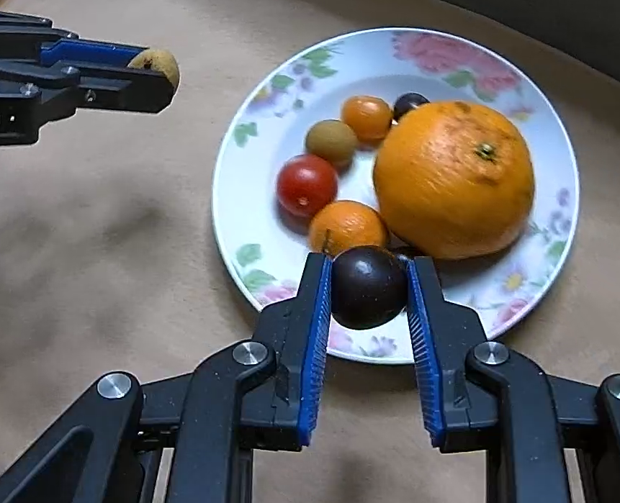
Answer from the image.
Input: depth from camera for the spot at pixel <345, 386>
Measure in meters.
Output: 0.205 m, roughly.
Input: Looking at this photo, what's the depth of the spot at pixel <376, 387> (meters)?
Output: Roughly 0.202 m from the viewpoint.
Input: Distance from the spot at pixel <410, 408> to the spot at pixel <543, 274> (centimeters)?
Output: ~8.5 cm
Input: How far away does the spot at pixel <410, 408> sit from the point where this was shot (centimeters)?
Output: Around 19.6 cm.
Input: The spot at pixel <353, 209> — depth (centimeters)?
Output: 19.8 cm from the camera.
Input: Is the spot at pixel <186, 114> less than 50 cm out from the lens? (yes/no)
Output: yes
